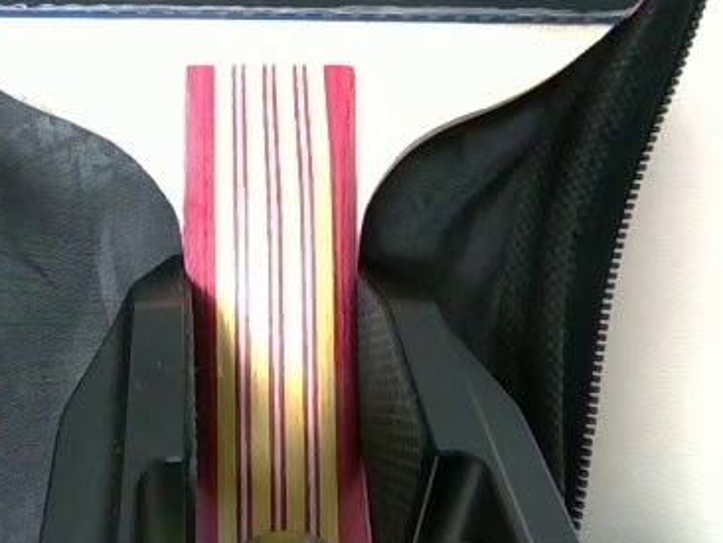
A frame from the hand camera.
What's the range from the camera to the ping-pong paddle seen at (267,237)?
(A) 7 centimeters
(B) 11 centimeters
-> (B)
Measure how far the spot at pixel (500,330) and the ping-pong paddle seen at (267,237) are from each other.
(A) 2 centimeters
(B) 4 centimeters
-> (B)
How far does the spot at pixel (419,326) lie from the point of view of this shot?
(A) 19 centimeters
(B) 10 centimeters
-> (B)
which one is more distant the spot at pixel (486,391) or the spot at pixel (419,6)
(A) the spot at pixel (486,391)
(B) the spot at pixel (419,6)
-> (B)
How far does the camera sit from the spot at pixel (500,330)?
(A) 23 centimeters
(B) 13 centimeters
-> (B)
how far away is the spot at pixel (38,145) from the camera in this shot
(A) 13 centimeters
(B) 7 centimeters
(C) 44 centimeters
(D) 23 centimeters
-> (A)
What distance is the spot at pixel (141,135) from the camera at?
(A) 5 centimeters
(B) 12 centimeters
(C) 7 centimeters
(D) 3 centimeters
-> (B)
depth of the spot at pixel (212,273)
(A) 5 centimeters
(B) 23 centimeters
(C) 48 centimeters
(D) 11 centimeters
-> (D)
